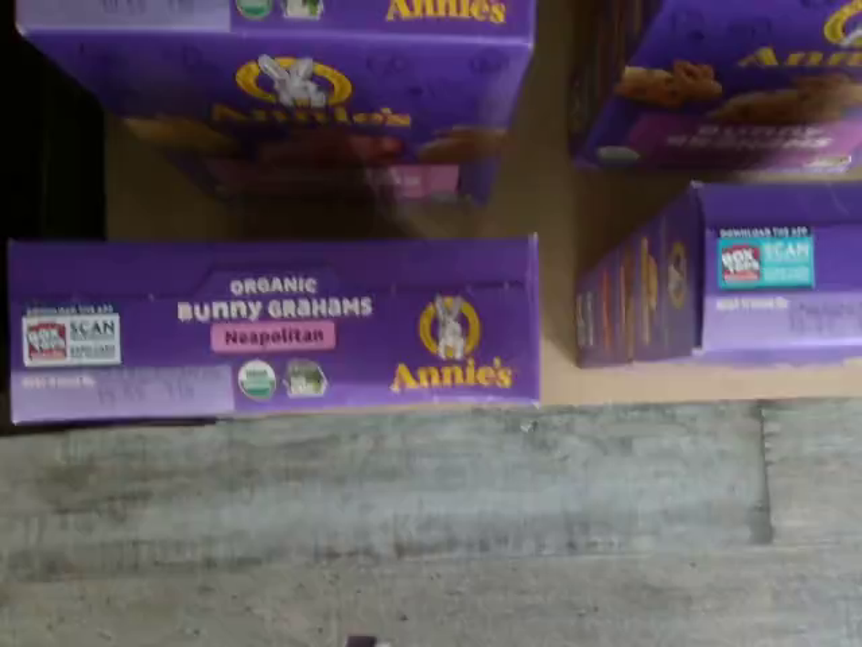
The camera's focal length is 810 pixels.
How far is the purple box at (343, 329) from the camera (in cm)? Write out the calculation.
Real size ≈ 13.5 cm
Edge pixels: (10, 333), (538, 327)
Size in the image = √((538 - 10)² + (333 - 327)²) = 528 px
Distance = focal length × real size / size in the image = 810 × 13.5 / 528 = 20.7 cm
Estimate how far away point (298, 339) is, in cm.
20.8
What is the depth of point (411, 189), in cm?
37.1
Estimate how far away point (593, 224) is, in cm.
41.4
